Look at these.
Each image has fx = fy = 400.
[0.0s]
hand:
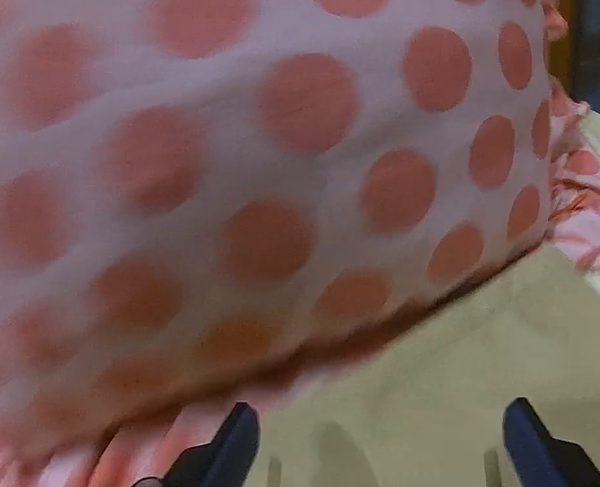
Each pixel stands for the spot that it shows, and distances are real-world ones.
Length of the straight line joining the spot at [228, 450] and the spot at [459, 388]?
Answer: 0.101 m.
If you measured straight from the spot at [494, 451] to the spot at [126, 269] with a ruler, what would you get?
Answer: 0.141 m.
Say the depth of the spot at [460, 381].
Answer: 0.148 m.
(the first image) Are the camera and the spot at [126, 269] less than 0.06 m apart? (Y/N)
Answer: N.
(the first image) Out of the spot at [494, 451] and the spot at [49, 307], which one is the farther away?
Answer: The spot at [494, 451].
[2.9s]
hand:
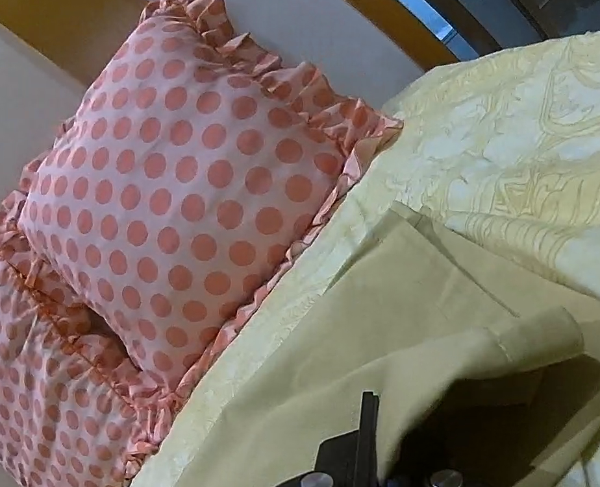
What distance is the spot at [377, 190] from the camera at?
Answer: 0.305 m.
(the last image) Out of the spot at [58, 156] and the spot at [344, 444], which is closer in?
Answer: The spot at [344, 444].
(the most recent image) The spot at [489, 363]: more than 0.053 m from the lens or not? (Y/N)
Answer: Y.
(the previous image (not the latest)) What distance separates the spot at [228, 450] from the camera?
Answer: 0.089 m.
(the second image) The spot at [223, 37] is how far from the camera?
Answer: 0.506 m.
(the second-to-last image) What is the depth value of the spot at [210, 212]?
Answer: 0.095 m.
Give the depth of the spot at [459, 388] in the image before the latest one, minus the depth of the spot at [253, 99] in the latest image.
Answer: -0.267 m.
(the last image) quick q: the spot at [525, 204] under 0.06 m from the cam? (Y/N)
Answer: N.
